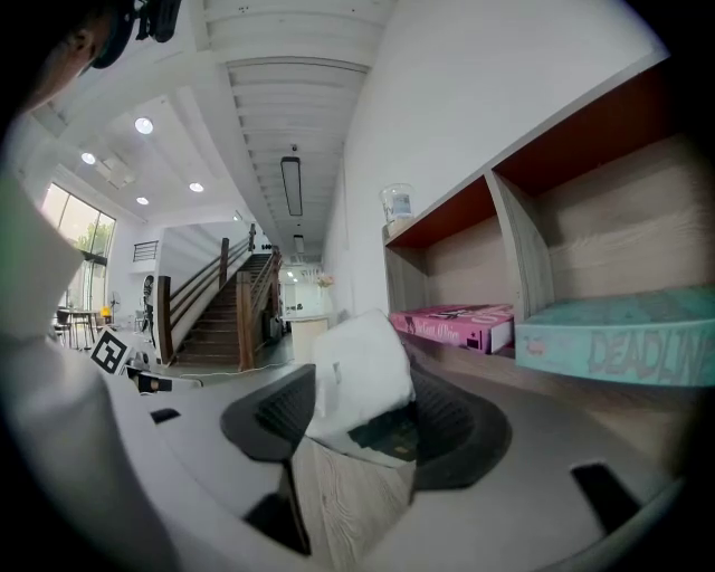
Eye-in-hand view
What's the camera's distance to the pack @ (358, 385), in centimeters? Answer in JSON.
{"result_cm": 9.1}
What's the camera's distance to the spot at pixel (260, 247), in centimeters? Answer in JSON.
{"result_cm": 527.3}
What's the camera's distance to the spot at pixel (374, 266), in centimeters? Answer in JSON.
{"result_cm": 87.7}
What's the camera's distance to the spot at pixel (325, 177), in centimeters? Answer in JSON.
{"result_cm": 218.1}
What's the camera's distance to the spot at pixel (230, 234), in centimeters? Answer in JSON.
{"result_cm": 403.0}
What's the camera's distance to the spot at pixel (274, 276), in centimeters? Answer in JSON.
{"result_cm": 391.0}
